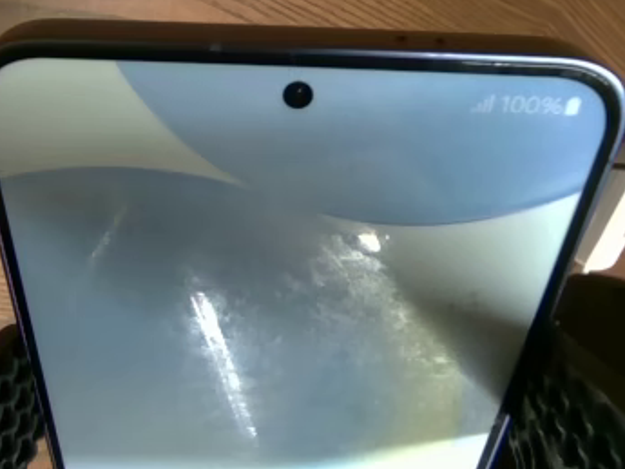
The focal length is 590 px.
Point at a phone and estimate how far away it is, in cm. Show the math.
Position in the image: (292, 198)
Edges: (2, 248), (573, 248)
Size in the image = 573 − 2 = 571 px
Physical size ≈ 7.2 cm
Depth = focal length × physical size ÷ size in the image = 590 × 7.2 ÷ 571 = 7.4 cm
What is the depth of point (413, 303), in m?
0.078
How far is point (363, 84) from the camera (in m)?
0.063
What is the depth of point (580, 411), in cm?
7.0
